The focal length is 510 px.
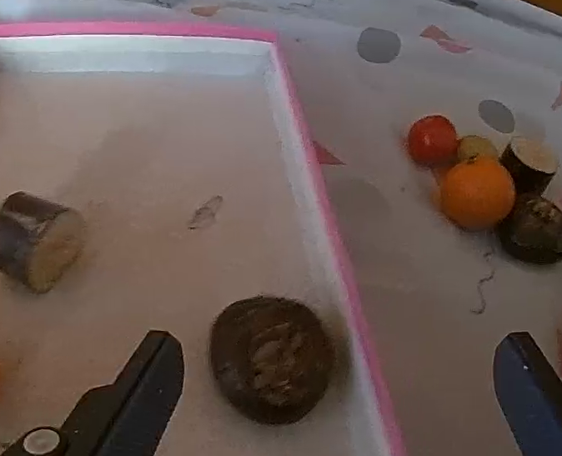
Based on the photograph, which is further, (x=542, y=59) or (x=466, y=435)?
(x=542, y=59)

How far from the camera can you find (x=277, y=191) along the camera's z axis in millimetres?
236

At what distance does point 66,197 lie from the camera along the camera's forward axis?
21.1 cm

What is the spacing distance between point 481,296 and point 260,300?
115 mm

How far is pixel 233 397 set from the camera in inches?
6.14

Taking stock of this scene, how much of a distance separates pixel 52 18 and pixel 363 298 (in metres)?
0.24

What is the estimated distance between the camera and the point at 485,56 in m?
0.34

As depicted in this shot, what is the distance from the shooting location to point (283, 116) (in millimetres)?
249

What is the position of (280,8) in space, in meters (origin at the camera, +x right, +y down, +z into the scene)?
(-0.003, -0.161, 0.354)

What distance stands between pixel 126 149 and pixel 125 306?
0.275ft

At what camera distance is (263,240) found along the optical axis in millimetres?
218

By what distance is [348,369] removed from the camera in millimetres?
174

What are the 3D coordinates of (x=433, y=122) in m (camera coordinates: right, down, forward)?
(0.084, -0.058, 0.272)

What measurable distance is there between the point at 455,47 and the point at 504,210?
15.5cm

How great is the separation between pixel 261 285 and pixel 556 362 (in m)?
0.14

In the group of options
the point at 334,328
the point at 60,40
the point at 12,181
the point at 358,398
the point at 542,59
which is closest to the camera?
the point at 358,398

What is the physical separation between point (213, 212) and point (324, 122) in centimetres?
9.6

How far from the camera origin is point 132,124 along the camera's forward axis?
0.25 metres

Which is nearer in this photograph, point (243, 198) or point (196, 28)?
point (243, 198)

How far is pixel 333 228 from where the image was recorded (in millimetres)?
194

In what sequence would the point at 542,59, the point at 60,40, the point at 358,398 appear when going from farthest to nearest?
the point at 542,59 → the point at 60,40 → the point at 358,398

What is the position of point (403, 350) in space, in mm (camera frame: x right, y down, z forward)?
(49, 51, 202)
